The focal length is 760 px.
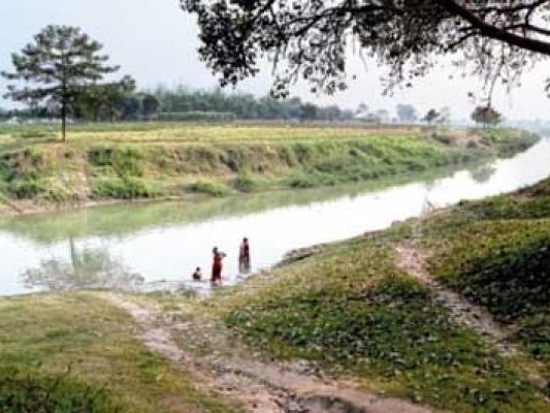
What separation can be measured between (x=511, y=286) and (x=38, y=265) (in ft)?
78.8

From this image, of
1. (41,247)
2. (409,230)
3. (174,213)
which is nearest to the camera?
(409,230)

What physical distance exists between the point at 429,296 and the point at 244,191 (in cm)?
5180

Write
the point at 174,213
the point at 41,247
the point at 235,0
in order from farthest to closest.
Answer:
the point at 174,213
the point at 41,247
the point at 235,0

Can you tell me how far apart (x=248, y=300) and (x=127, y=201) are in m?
41.2

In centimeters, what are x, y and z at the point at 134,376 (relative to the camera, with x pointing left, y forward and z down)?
(244, 1311, 296)

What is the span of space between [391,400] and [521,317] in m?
4.75

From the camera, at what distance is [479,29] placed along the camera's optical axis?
15.0 meters

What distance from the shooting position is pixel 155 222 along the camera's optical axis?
4955cm

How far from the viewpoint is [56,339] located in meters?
16.0

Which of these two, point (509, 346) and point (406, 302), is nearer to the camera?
point (509, 346)

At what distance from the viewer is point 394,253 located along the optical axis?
25310 mm

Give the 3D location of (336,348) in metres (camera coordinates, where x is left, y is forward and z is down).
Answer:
(-1.22, 14.95, 2.81)

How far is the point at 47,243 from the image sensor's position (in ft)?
136

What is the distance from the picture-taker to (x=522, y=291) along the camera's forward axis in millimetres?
16454

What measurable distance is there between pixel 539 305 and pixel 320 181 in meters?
61.0

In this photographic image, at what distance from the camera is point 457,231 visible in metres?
27.6

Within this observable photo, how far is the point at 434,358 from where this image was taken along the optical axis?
44.8 feet

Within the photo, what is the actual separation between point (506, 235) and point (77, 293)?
13032 mm

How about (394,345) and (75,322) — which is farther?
(75,322)

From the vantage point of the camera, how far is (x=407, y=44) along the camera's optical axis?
53.0 feet

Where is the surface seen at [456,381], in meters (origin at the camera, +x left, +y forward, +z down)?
(-2.97, 12.41, 2.86)
